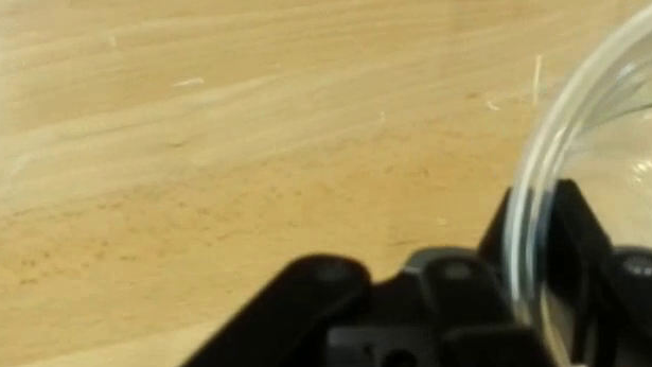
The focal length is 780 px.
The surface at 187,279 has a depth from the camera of 43 cm.
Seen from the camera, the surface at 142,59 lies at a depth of 43 cm.
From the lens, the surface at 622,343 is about 11 cm away.
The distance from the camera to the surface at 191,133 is 43 cm.
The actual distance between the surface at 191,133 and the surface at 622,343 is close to 34 cm.
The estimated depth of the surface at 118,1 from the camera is 43 cm.
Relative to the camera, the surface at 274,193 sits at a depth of 43 cm.
